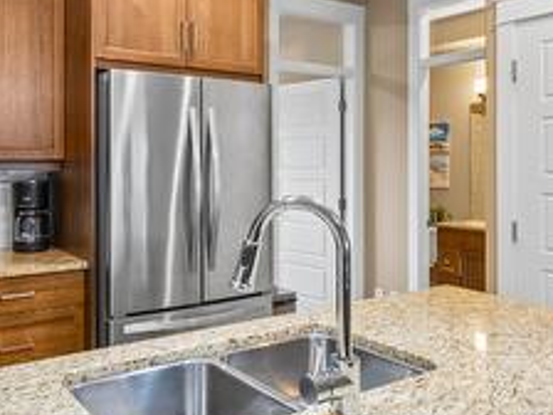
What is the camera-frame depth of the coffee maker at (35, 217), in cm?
301.2
